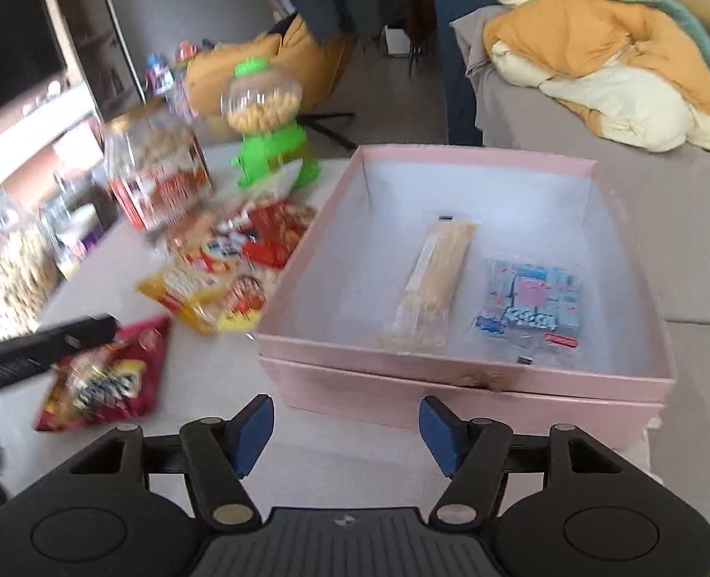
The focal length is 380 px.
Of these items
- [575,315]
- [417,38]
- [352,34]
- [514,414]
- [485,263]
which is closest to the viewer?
[514,414]

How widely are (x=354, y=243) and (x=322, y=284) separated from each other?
5.8 centimetres

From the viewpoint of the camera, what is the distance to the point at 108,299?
1.034 feet

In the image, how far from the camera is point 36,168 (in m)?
1.41

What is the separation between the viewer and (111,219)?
0.61m

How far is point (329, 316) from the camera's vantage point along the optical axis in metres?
0.24

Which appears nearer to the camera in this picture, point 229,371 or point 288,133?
point 229,371

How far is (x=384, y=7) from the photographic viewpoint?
3.601 ft

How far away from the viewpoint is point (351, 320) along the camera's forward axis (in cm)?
24.3

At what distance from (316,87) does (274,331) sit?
1.50 metres

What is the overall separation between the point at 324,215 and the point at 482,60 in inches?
42.68

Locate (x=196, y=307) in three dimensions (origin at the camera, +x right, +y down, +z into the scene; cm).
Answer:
(-11.2, 1.2, 25.1)

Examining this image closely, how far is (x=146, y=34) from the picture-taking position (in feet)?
7.04

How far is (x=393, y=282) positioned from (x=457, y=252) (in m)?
0.05

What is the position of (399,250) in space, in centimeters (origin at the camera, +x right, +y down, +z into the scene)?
(3.3, -2.9, 28.3)

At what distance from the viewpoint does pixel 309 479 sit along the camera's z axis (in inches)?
6.94

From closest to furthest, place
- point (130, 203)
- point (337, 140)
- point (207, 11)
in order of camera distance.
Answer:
point (130, 203) → point (337, 140) → point (207, 11)

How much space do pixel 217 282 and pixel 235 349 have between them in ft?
0.17

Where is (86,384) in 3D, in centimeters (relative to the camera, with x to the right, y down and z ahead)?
(-19.9, 6.8, 22.3)

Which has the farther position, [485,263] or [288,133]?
[288,133]

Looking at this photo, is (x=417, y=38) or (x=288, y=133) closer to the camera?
(x=288, y=133)

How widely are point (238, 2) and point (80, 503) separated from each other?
4376mm

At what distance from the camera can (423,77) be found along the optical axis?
241.7 cm
